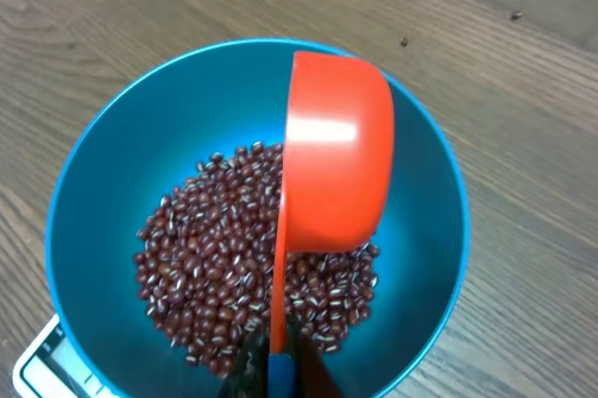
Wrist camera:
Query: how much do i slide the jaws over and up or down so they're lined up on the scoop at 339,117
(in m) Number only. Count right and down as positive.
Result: (0.012, -0.052)
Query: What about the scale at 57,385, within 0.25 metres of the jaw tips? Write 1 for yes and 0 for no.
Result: 1
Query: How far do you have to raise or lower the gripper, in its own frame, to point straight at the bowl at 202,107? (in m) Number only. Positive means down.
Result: -0.037
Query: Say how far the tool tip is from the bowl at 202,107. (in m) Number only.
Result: 0.148
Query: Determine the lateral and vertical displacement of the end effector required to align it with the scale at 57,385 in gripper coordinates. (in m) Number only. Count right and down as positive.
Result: (-0.129, 0.104)
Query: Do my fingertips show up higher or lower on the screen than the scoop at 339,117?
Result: lower
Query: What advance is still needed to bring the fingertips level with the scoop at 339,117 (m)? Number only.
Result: 0.027
